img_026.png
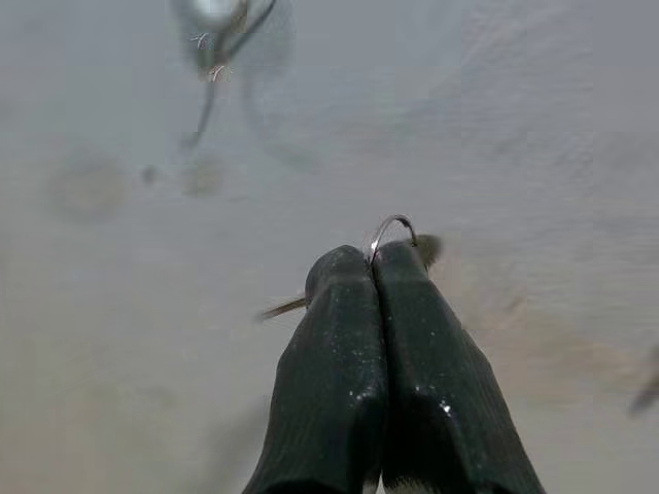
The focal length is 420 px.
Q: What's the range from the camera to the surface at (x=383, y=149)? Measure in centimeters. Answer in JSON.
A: {"result_cm": 18.0}
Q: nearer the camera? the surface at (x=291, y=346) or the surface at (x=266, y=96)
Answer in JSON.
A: {"result": "surface at (x=291, y=346)"}
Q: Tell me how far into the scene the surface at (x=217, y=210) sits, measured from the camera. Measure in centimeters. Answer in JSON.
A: {"result_cm": 23.2}
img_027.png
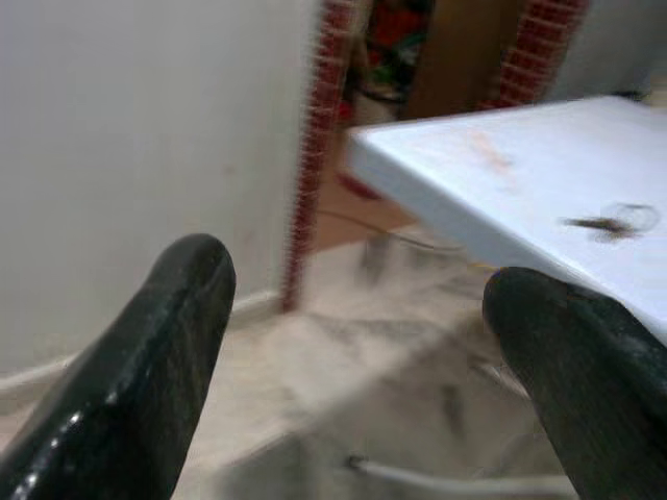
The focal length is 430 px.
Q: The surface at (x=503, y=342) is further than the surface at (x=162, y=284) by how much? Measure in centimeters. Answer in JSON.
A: {"result_cm": 2.2}
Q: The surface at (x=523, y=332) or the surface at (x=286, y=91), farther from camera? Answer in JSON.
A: {"result": "surface at (x=286, y=91)"}
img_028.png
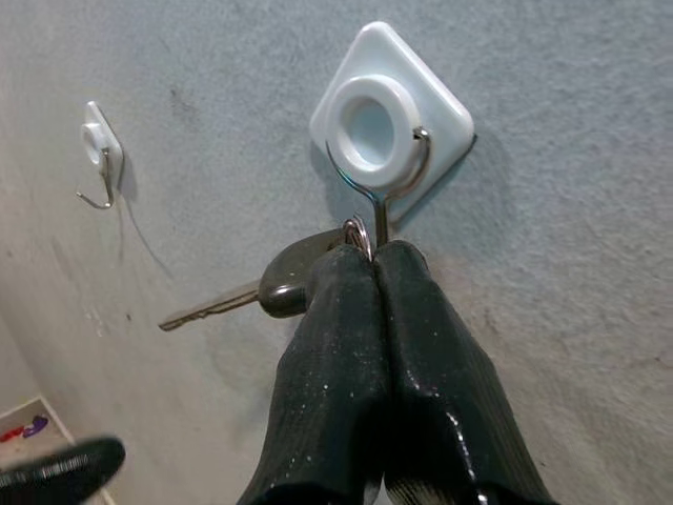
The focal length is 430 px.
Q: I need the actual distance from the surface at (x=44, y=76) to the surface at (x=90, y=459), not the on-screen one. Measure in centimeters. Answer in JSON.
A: {"result_cm": 26.2}
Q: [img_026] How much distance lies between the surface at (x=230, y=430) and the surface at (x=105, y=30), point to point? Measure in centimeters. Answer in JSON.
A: {"result_cm": 26.7}
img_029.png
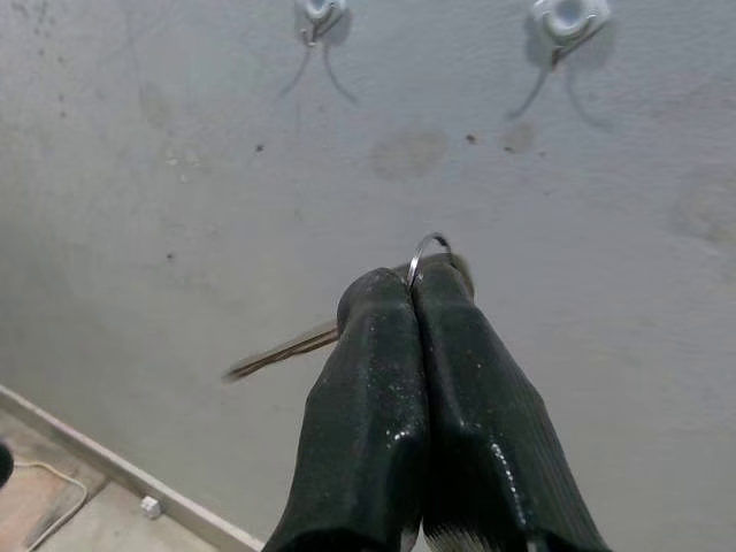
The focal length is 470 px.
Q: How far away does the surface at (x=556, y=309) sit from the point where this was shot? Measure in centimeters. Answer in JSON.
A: {"result_cm": 42.2}
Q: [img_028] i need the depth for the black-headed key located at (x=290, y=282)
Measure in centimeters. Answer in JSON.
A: {"result_cm": 12.1}
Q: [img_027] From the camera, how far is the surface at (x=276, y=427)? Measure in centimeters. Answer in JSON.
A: {"result_cm": 92.1}
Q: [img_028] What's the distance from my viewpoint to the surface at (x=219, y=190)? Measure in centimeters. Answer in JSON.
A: {"result_cm": 19.2}
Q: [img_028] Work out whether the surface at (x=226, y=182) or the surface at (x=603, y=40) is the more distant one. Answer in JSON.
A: {"result": "surface at (x=226, y=182)"}
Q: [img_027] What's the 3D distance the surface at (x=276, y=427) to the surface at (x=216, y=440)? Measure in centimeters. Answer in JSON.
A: {"result_cm": 12.8}
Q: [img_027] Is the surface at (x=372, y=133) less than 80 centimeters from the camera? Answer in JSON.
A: {"result": true}
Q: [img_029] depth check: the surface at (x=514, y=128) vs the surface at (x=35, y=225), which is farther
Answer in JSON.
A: {"result": "surface at (x=35, y=225)"}
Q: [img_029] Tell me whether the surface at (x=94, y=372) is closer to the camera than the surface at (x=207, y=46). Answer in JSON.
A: {"result": false}
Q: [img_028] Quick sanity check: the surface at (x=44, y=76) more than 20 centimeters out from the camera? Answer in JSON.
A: {"result": true}
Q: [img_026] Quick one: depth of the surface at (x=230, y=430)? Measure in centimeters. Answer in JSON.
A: {"result_cm": 30.2}
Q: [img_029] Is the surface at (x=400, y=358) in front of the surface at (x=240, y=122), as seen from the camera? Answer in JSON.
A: {"result": true}
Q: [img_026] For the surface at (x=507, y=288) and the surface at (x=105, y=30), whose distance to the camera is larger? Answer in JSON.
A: {"result": "surface at (x=105, y=30)"}
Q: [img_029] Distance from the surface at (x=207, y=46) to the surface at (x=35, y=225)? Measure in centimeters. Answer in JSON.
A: {"result_cm": 56.0}
